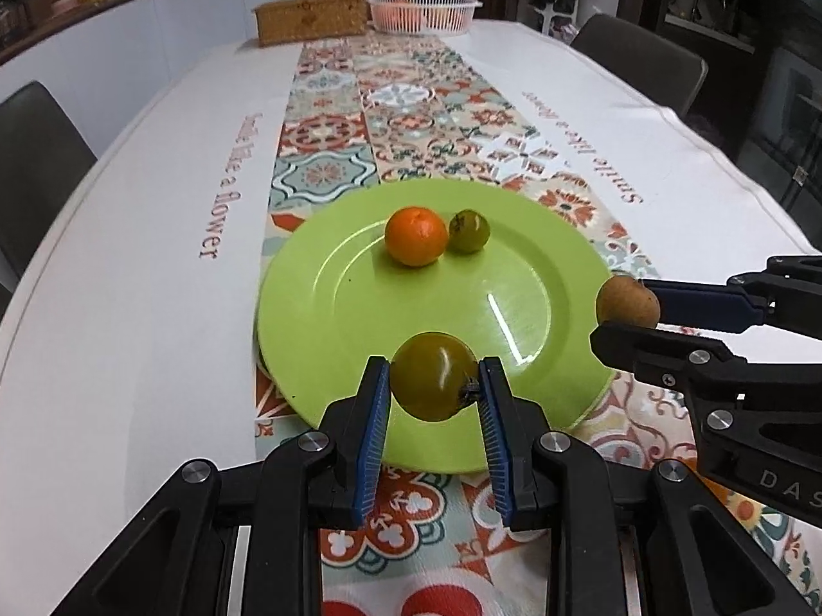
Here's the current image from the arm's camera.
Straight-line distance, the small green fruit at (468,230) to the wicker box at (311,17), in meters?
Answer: 0.759 meters
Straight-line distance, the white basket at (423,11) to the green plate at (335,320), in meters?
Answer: 0.758 meters
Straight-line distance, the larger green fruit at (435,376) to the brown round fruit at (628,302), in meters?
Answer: 0.079 meters
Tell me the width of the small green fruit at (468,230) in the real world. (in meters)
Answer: 0.028 meters
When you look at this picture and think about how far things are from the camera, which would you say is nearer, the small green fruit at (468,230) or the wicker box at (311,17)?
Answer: the small green fruit
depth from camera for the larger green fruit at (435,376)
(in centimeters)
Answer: 10.8 centimeters
